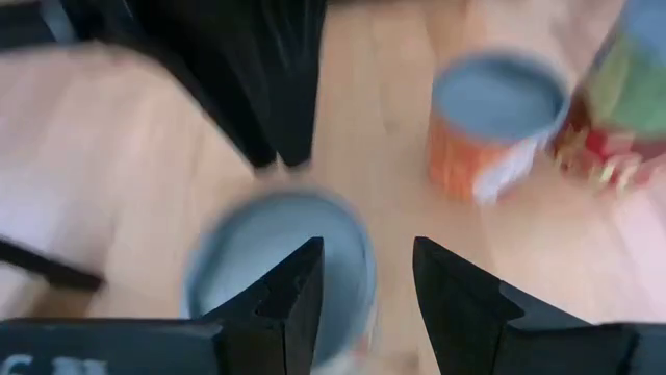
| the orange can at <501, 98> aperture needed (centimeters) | 6 |
